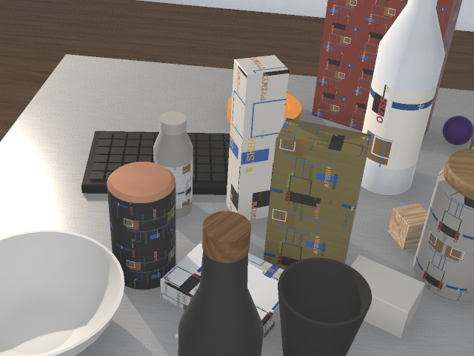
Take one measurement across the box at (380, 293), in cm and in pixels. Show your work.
True size ≈ 5.9 cm
Endpoints: (368, 322), (391, 269)
Size in the image = √((391 − 368)² + (322 − 269)²) = 58 px
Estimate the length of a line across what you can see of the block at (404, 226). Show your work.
True size ≈ 5.0 cm
Endpoints: (400, 245), (411, 205)
Size in the image = √((411 − 400)² + (245 − 205)²) = 41 px
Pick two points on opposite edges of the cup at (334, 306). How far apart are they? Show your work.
True size ≈ 7.7 cm
Endpoints: (279, 306), (369, 306)
Size in the image = 369 − 279 = 90 px
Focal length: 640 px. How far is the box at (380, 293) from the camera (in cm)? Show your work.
Depth = focal length × true size ÷ size in the image = 640 × 5.9 ÷ 58 = 65.1 cm
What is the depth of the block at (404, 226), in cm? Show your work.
Depth = focal length × true size ÷ size in the image = 640 × 5.0 ÷ 41 = 78.0 cm
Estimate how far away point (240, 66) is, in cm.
66.5
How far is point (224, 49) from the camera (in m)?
3.16
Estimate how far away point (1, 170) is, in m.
0.82
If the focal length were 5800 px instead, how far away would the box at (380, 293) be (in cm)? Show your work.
Depth = focal length × true size ÷ size in the image = 5800 × 5.9 ÷ 58 = 590.0 cm
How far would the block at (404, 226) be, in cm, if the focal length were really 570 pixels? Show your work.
Depth = focal length × true size ÷ size in the image = 570 × 5.0 ÷ 41 = 69.5 cm
